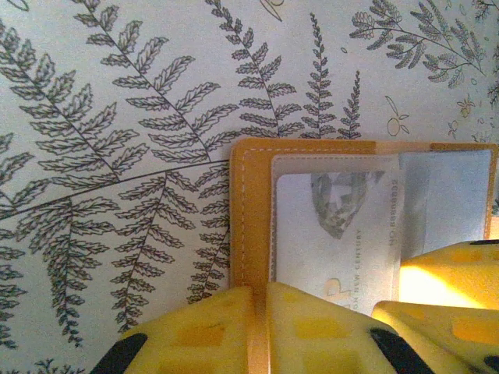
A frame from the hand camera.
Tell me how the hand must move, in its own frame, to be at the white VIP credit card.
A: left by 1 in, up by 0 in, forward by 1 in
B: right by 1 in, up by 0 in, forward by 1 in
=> B: right by 1 in, up by 0 in, forward by 1 in
